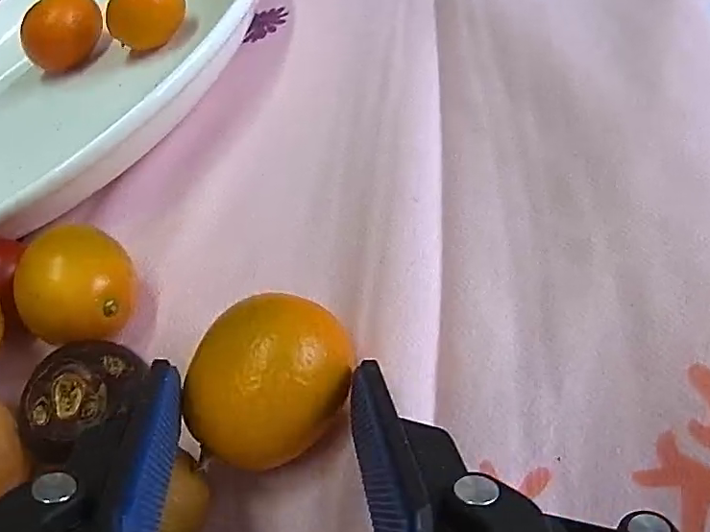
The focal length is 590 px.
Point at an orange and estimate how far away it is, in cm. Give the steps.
Position in the image: (267, 378)
Edges: (238, 469), (296, 296)
Apparent size = √((296 - 238)² + (469 - 296)²) = 182 px
Real size ≈ 3.9 cm
Distance = focal length · real size / apparent size = 590 · 3.9 / 182 = 12.6 cm
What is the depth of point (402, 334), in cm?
14.1
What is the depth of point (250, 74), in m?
0.241
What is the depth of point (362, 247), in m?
0.163
